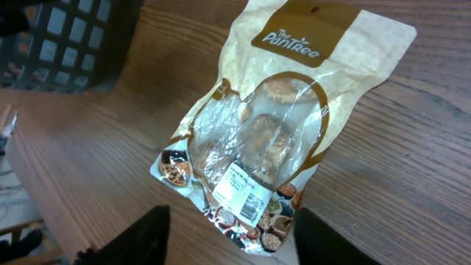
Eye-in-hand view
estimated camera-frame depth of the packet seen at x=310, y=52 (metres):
0.19
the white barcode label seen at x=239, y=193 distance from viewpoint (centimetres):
21
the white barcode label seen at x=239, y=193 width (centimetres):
5
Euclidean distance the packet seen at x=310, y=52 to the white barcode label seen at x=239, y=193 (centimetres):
13
